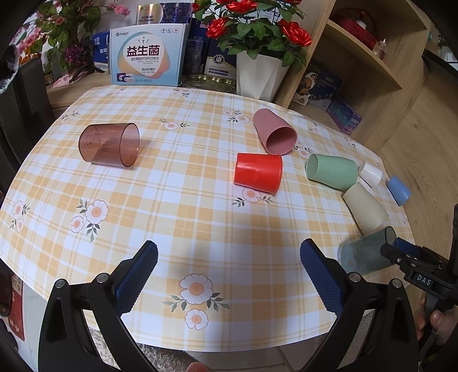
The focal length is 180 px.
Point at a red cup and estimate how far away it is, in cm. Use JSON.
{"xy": [256, 171], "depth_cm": 25.0}
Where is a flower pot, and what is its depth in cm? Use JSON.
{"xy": [260, 76], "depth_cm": 42.8}
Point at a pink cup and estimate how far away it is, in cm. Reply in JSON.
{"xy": [274, 126], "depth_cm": 31.2}
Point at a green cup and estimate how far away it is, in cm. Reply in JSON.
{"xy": [337, 172], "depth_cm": 30.4}
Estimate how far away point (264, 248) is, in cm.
23.3
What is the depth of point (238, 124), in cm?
39.6
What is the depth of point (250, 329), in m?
0.16
